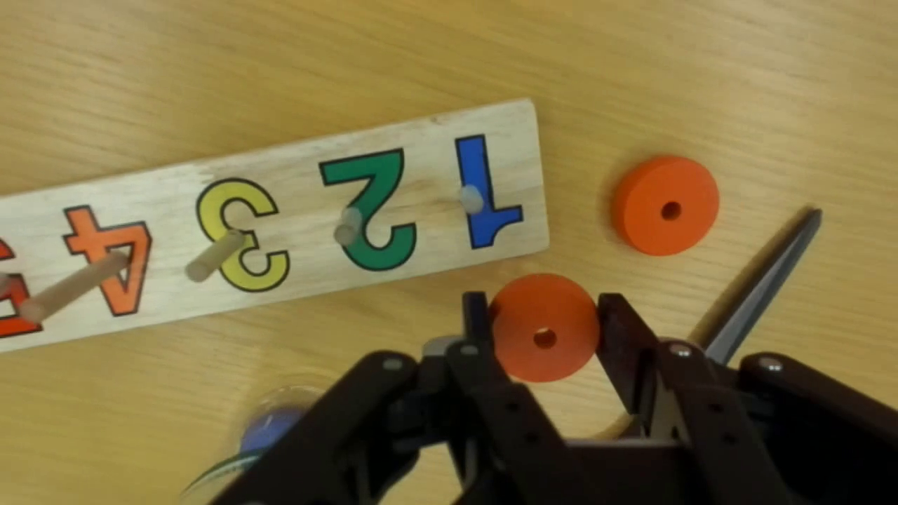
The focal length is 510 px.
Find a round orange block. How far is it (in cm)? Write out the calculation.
Position in the image: (665, 205)
Endpoints: (637, 249), (693, 160)
Span in the image = sqrt((693 - 637)^2 + (249 - 160)^2) = 105 px
Real span ≈ 3.6 cm
Distance from the camera = focal length * real span / span in the image = 510 * 3.6 / 105 = 17.5 cm
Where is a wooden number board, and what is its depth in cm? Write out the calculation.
Position in the image: (391, 170)
Endpoints: (9, 274), (541, 174)
Span in the image = sqrt((541 - 9)^2 + (274 - 174)^2) = 541 px
Real span ≈ 18.9 cm
Distance from the camera = focal length * real span / span in the image = 510 * 18.9 / 541 = 17.8 cm
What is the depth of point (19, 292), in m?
0.183
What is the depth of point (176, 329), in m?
0.204
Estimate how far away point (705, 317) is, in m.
0.211
